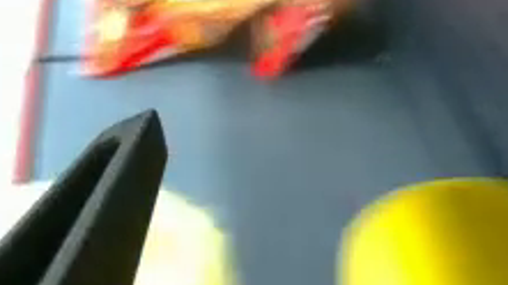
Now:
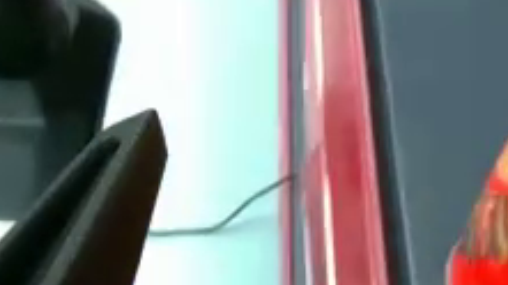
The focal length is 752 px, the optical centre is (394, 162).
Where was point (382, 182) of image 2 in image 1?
out of view
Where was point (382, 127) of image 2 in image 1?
out of view
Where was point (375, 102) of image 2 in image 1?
out of view
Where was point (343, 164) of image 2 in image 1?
out of view
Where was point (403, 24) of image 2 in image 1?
out of view
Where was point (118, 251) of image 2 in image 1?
on the gripper
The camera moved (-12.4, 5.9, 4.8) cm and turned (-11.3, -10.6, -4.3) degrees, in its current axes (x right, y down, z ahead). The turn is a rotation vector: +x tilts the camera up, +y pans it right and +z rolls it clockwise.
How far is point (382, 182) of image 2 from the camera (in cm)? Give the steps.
Match in image 1: out of view, so can't triangulate
Depth by eye ~ 35.0 cm
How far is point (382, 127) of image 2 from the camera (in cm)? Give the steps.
Match in image 1: out of view, so can't triangulate
Depth by eye ~ 37.0 cm
